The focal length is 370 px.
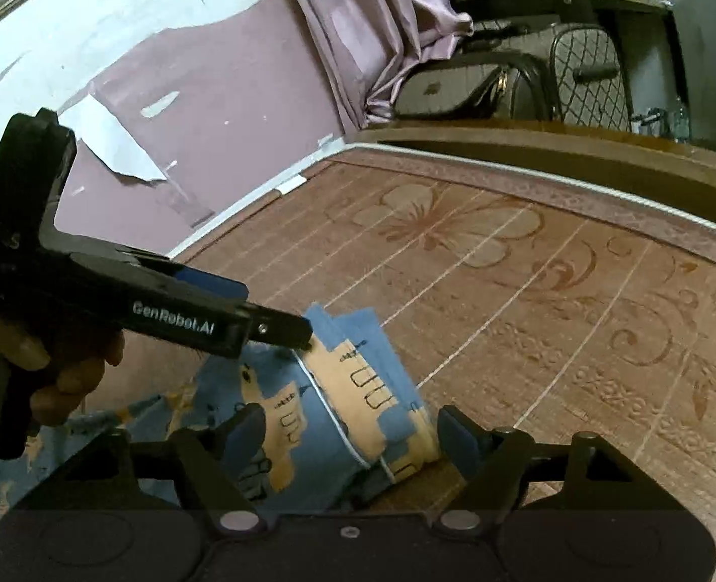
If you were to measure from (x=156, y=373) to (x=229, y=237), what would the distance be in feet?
0.745

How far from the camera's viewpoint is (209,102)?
19.94 inches

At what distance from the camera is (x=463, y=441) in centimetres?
10.1

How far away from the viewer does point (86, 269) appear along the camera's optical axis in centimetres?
11.9

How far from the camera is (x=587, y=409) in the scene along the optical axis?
0.530ft

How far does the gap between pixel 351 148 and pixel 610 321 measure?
511 millimetres

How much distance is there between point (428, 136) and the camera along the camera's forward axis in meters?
0.472

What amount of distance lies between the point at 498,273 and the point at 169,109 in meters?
0.522

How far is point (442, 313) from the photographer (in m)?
0.251

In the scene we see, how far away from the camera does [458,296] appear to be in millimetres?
258

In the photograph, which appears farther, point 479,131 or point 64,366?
point 479,131

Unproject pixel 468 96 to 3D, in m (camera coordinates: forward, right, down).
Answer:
(0.412, 0.138, -0.246)

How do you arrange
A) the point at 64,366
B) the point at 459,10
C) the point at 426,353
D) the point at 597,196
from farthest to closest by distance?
1. the point at 459,10
2. the point at 597,196
3. the point at 426,353
4. the point at 64,366

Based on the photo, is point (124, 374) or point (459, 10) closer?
point (124, 374)

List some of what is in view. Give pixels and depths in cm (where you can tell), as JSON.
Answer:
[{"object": "pants", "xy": [326, 408]}, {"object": "woven mat", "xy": [548, 337], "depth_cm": 20.4}]

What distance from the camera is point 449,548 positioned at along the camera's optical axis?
0.045 m

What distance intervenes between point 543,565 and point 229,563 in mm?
46

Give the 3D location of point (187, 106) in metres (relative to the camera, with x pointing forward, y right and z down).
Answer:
(0.491, -0.262, -0.292)
